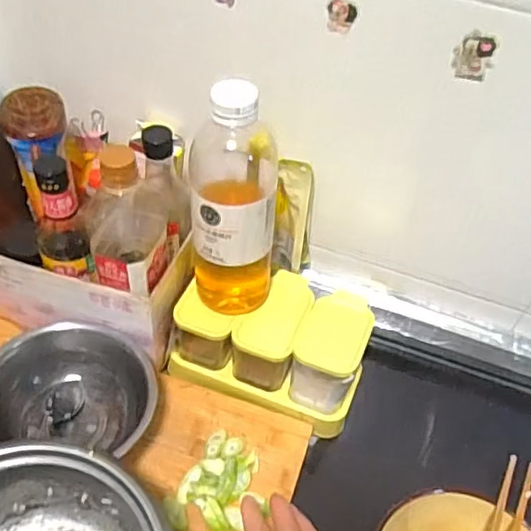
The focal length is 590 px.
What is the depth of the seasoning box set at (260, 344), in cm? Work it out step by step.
Edges: (174, 306), (362, 373)
Physical size ~ 22.8 cm
Apparent size = sqrt((362 - 174)**2 + (373 - 306)**2) = 200 px
Distance from the camera = focal length * physical size / apparent size = 590 * 22.8 / 200 = 67.3 cm
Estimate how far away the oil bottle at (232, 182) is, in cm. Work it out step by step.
Edges: (232, 78), (232, 315)
Physical size ~ 22.9 cm
Apparent size = 315 - 78 = 237 px
Distance from the camera = focal length * physical size / apparent size = 590 * 22.9 / 237 = 57.0 cm
